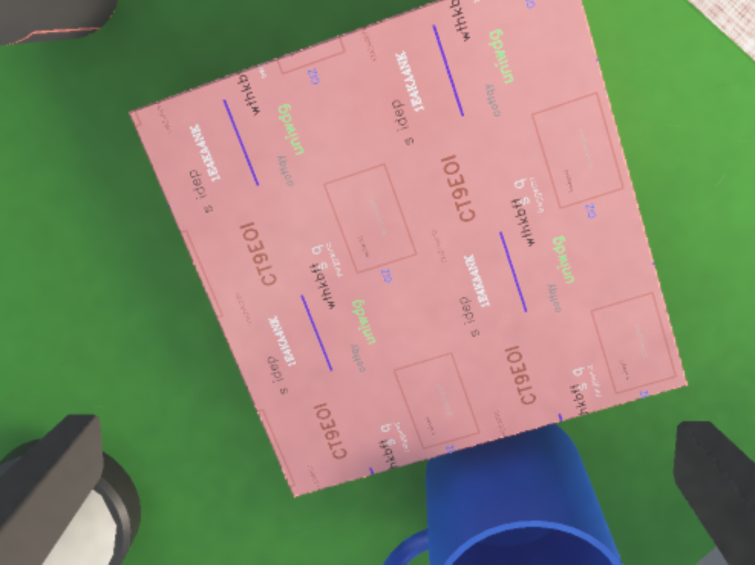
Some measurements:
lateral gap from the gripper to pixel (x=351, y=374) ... 1.7cm to the left.
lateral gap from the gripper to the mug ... 5.4cm to the right.
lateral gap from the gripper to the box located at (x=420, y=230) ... 1.4cm to the right.
